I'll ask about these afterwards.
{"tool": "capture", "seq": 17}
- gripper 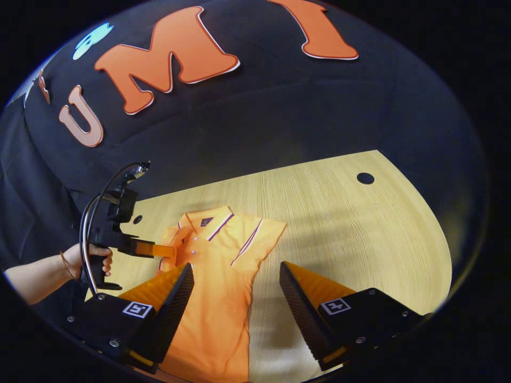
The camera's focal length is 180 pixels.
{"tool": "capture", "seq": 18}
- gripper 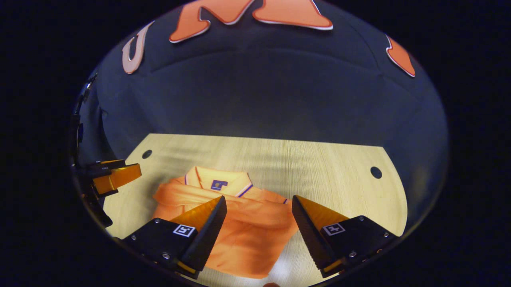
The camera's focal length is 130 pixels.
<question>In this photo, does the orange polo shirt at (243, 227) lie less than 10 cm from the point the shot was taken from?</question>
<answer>no</answer>
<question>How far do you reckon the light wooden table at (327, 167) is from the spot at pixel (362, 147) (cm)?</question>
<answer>22.0</answer>
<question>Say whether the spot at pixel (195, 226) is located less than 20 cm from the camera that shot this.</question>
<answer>yes</answer>
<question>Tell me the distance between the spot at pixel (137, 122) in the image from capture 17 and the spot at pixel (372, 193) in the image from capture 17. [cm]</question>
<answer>70.9</answer>
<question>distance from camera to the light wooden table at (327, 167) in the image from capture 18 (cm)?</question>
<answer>31.5</answer>
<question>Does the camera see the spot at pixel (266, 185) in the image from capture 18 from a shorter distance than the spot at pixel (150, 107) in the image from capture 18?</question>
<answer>yes</answer>
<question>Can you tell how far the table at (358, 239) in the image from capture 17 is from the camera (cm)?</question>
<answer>29.5</answer>
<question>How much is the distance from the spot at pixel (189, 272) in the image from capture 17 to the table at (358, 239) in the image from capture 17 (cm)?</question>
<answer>32.1</answer>
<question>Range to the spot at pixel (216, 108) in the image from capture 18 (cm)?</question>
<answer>34.6</answer>
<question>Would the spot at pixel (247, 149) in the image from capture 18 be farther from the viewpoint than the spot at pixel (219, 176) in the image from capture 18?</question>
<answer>yes</answer>
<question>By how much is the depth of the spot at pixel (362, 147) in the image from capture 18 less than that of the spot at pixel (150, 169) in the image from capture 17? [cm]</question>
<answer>19.0</answer>
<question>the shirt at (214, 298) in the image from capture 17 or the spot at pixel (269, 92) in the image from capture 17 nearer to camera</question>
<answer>shirt at (214, 298) in the image from capture 17</answer>
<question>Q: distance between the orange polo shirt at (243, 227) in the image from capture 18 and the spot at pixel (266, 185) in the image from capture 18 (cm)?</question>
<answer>12.3</answer>
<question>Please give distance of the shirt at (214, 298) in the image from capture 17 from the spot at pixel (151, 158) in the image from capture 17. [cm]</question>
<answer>53.2</answer>
